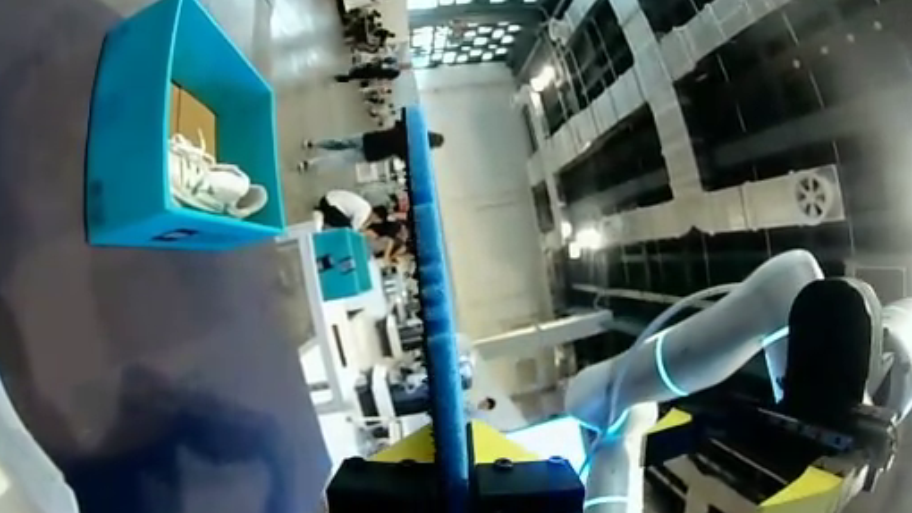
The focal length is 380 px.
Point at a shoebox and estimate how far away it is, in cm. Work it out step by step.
Pixel: (342, 249)
Opposite edges: (339, 230), (349, 297)
Apparent size = sqrt((349 - 339)^2 + (297 - 230)^2) = 68 px
Actual size: about 27.9 cm
Distance = focal length * actual size / apparent size = 380 * 27.9 / 68 = 155.9 cm
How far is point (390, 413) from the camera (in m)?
3.808
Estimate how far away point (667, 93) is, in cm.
534.8
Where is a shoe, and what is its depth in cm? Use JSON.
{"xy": [206, 186], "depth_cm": 42.2}
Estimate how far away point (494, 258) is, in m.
8.632
